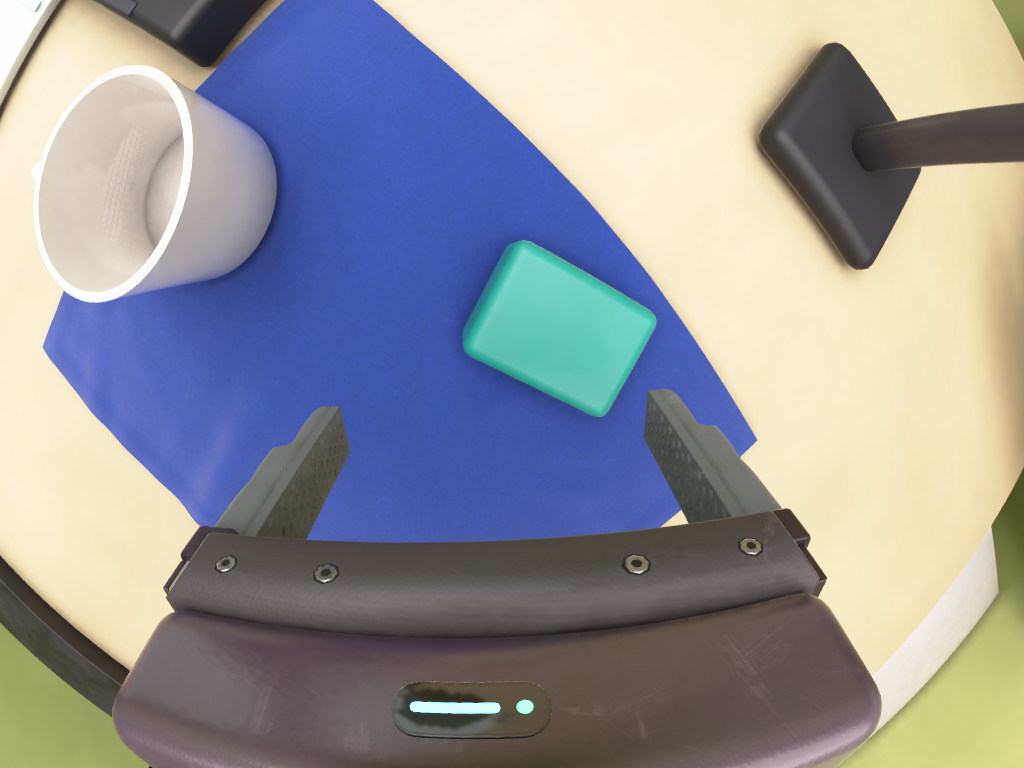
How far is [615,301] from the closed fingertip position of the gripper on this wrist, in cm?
8.8

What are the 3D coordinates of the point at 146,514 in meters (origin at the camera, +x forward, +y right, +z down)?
(0.260, -0.276, 0.099)

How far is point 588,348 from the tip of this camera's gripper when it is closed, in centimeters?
7.2

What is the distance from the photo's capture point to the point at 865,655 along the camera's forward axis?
43.2cm

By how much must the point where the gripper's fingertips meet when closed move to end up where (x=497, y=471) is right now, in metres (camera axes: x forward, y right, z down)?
(0.112, -0.002, 0.039)

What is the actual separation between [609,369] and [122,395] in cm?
31.1

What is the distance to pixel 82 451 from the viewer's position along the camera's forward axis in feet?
0.791

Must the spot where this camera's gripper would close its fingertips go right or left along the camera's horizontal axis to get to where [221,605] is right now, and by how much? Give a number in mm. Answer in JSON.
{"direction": "left", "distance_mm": 41}

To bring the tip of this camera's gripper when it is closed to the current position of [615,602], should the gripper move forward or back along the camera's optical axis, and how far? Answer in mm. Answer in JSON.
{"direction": "back", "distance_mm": 103}

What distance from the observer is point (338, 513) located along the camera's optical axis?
10.69 inches

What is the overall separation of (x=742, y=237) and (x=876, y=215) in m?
0.111

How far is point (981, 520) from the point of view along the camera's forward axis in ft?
1.327

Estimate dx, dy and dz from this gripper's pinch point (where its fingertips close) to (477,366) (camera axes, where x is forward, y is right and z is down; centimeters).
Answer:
(9.3, -1.3, -2.4)

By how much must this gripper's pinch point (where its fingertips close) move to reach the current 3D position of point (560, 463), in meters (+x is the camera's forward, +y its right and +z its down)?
(0.115, 0.036, 0.035)

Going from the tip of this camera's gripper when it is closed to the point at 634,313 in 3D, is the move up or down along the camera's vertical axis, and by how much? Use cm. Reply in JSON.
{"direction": "up", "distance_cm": 4.7}

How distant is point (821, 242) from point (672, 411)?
0.762 ft

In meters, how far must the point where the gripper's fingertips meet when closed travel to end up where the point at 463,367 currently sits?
0.097

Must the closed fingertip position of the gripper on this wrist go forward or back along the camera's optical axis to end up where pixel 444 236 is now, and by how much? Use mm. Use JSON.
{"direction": "forward", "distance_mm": 72}

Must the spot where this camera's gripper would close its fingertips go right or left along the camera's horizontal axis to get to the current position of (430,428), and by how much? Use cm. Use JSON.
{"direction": "left", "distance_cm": 4.1}

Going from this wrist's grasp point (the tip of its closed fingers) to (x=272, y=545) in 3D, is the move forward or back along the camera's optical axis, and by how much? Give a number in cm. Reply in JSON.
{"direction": "back", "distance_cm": 9.0}
